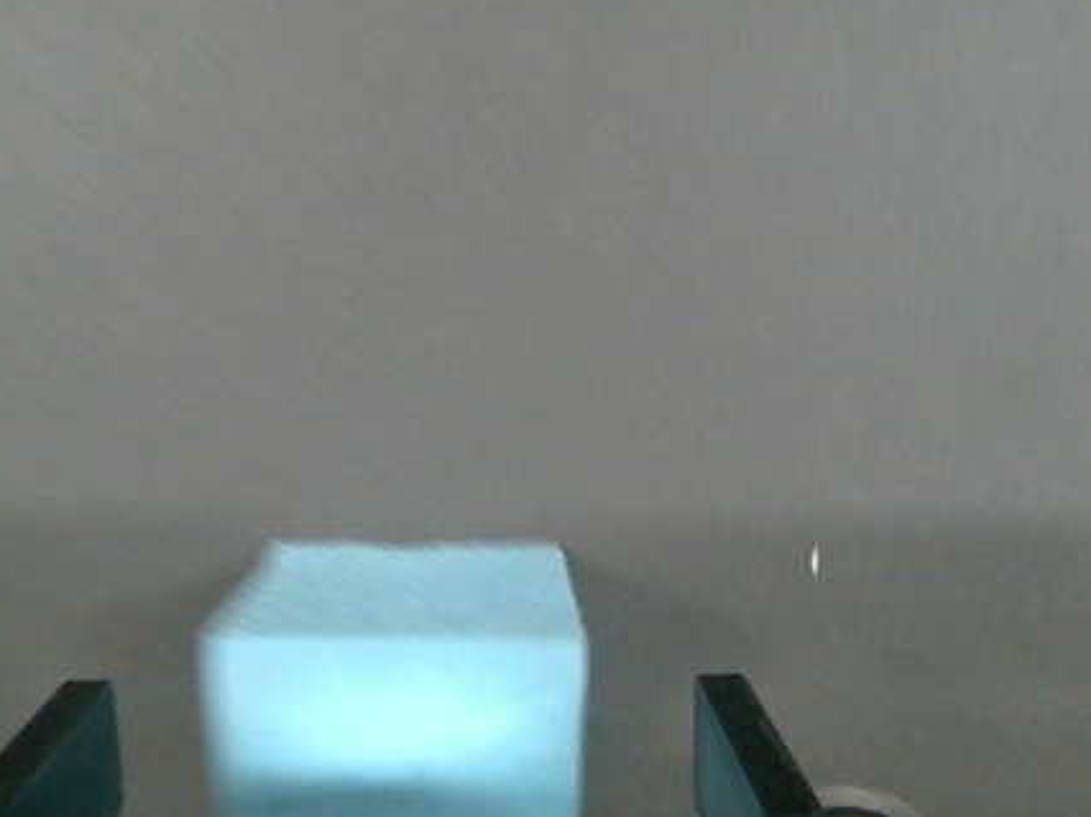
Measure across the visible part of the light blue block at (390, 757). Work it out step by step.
Real span ≈ 5.9 cm
Opposite edges: (210, 757), (581, 757)
Apparent span = 581 − 210 = 371 px
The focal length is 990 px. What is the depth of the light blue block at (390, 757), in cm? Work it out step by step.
Depth = focal length × real span ÷ apparent span = 990 × 5.9 ÷ 371 = 15.7 cm
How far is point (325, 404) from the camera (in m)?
0.210
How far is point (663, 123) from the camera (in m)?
0.207
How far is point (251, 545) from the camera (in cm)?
21.2
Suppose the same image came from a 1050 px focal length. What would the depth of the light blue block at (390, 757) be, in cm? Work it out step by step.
Depth = focal length × real span ÷ apparent span = 1050 × 5.9 ÷ 371 = 16.7 cm
